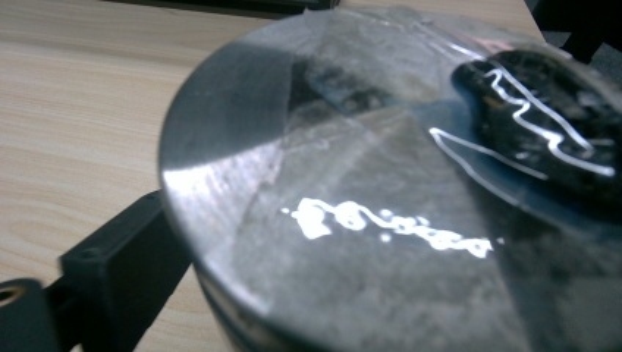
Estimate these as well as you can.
Q1. Quick check: how far is the shiny metal lid at (411, 213) from the surface at (24, 107) in mm?
A1. 275

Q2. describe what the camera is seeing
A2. A close-up of a shiny, round silver-grey top with bright squiggly reflections and a glossy dark patch, with black parts at the lower left.

Q3. What's the distance from my viewpoint to the surface at (44, 217) in mm?
A3. 155

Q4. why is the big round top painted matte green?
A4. It's not, it's shiny silver-grey

Q5. Of the surface at (69, 162) and the shiny metal lid at (411, 213), which sits deeper in the scene?
A5. surface at (69, 162)

Q6. If I drew a straight line from the surface at (69, 162) to the surface at (52, 15), how long would it be in mm?
A6. 214

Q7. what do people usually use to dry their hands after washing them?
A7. A towel

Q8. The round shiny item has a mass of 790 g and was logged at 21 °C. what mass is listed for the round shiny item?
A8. Its listed mass is 790 g.

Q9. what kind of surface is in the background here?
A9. Light wood-grain surface

